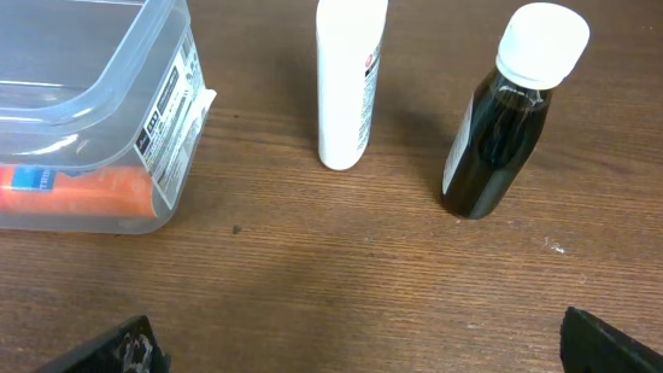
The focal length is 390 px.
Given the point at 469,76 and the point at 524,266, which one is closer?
the point at 524,266

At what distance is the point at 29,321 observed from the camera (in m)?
0.194

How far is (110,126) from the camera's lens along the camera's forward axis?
0.472ft

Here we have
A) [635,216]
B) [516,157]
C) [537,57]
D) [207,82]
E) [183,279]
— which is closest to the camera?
[537,57]

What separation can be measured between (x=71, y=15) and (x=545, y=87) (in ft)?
0.798

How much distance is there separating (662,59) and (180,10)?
0.375 meters

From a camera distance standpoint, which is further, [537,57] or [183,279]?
[183,279]

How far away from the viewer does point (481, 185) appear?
0.654ft

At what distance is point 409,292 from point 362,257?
3.1 cm

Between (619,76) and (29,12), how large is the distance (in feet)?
1.337

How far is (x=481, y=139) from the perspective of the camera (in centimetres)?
18.2

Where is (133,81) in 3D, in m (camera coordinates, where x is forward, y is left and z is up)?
(0.153, 0.076, 0.040)

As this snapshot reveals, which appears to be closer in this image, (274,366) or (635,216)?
(274,366)

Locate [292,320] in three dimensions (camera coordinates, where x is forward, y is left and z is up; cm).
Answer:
(19.5, 1.9, -6.7)

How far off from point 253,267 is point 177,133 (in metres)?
0.081

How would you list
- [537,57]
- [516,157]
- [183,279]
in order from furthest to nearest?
[183,279], [516,157], [537,57]

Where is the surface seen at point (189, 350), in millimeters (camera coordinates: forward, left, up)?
(187, 68, -79)

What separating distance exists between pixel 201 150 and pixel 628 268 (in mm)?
265

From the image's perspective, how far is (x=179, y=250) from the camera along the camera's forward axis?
8.55 inches

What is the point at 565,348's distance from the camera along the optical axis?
81mm

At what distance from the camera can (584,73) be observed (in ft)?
1.014

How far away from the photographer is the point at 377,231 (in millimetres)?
224

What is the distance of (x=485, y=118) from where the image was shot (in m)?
0.177
